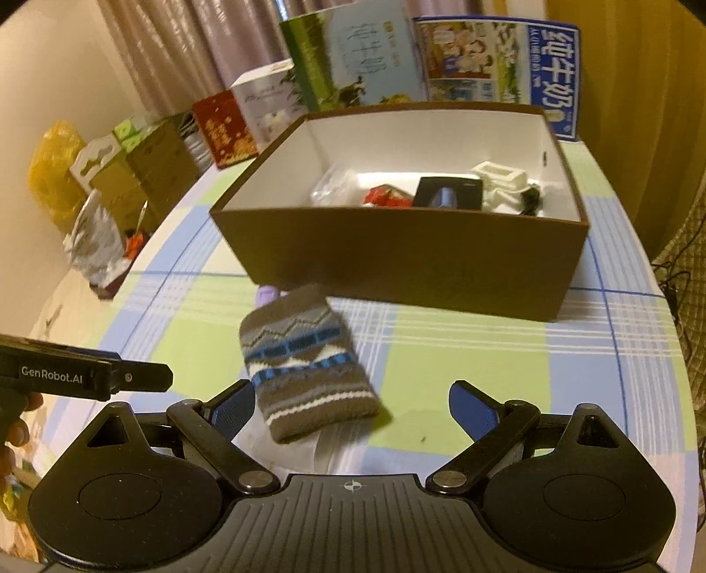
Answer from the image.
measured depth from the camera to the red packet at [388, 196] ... 39.8 centimetres.
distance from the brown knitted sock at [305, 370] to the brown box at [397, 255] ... 12.2 centimetres.
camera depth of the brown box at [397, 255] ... 27.4 centimetres.
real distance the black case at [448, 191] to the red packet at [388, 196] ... 8.0 centimetres.
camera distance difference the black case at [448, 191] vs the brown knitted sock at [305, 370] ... 8.8 centimetres.
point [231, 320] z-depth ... 37.4 centimetres.
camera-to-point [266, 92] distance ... 49.9 centimetres.
